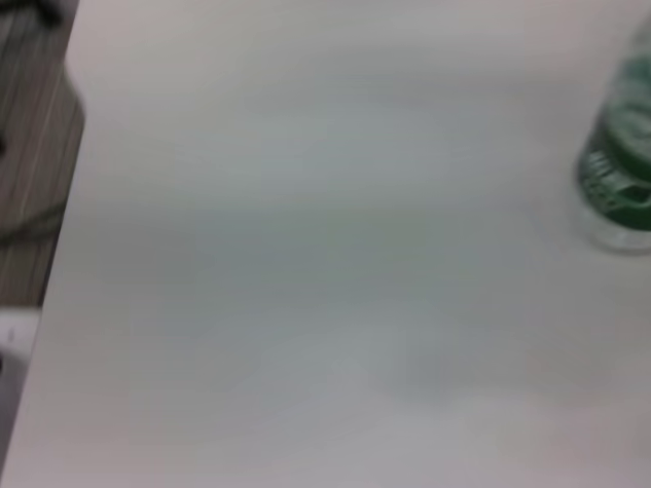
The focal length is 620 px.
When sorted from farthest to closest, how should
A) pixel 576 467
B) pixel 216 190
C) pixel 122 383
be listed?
pixel 216 190, pixel 122 383, pixel 576 467

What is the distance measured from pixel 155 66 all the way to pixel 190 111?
0.151ft

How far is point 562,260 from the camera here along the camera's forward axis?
31.6cm

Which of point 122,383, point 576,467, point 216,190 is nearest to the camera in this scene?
point 576,467

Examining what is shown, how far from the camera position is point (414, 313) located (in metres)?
0.311

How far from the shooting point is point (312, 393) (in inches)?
11.73

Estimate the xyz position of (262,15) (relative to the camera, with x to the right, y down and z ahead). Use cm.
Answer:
(-4.1, -15.1, 41.4)

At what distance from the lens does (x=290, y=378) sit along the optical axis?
0.302 m

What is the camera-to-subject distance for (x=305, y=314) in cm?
31.7

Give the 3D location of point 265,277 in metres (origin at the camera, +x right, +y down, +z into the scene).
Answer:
(-0.031, 0.018, 0.328)

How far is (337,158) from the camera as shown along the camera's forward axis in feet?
1.175

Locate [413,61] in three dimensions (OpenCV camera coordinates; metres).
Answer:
(0.054, -0.113, 0.385)

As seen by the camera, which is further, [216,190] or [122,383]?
[216,190]

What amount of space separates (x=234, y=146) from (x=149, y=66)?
8.9 cm

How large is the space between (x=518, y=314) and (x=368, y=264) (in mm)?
79

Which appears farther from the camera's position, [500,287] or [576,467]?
[500,287]

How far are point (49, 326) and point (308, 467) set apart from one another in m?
0.154

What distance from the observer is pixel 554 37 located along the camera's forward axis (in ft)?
1.250

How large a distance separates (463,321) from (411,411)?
0.169 feet

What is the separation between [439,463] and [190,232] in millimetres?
176

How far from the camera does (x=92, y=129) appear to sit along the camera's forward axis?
1.264ft

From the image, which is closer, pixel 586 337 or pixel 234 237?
pixel 586 337

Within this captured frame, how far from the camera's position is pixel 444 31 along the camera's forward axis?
1.287 ft
